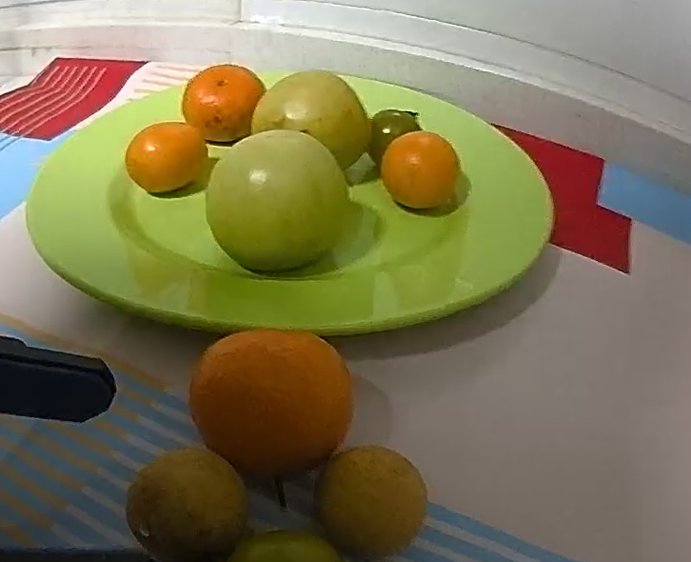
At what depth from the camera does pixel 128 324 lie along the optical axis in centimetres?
18.7

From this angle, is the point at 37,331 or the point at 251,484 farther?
the point at 37,331

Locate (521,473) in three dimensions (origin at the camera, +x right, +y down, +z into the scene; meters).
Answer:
(0.050, 0.052, 0.153)

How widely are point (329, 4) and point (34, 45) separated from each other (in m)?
0.246

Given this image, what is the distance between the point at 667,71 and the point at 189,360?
28.2 cm

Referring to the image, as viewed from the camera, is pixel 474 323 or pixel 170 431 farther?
pixel 474 323

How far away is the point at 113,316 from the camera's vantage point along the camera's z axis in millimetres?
189

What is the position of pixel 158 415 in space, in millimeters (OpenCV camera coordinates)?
(-53, 37, 158)

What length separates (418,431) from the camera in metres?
0.162

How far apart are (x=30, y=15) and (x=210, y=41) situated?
0.184 meters

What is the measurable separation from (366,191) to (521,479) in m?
0.145

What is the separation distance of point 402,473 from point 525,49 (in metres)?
0.262

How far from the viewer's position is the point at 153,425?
15.5 cm

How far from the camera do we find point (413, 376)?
0.179 metres

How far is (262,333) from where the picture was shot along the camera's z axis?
0.139m

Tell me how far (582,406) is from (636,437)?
2.1 centimetres

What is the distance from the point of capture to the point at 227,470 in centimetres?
12.5

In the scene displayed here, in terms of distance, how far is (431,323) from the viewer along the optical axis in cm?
19.9

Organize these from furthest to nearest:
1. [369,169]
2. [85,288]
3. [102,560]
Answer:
[369,169] → [85,288] → [102,560]

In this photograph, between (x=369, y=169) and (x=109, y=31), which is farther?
(x=109, y=31)

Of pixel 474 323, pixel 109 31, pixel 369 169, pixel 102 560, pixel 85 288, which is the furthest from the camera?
pixel 109 31

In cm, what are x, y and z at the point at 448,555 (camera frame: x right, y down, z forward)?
(2.7, 6.6, 13.2)

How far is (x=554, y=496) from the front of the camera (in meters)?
0.148
